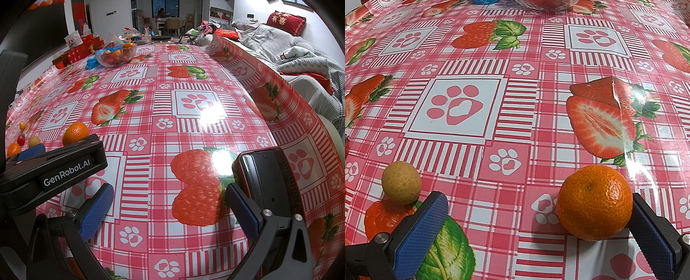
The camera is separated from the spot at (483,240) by 9 cm.
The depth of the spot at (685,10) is 25 cm.
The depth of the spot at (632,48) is 18 cm.
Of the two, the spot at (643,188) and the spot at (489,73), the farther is the spot at (489,73).
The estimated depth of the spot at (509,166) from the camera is 11 cm.
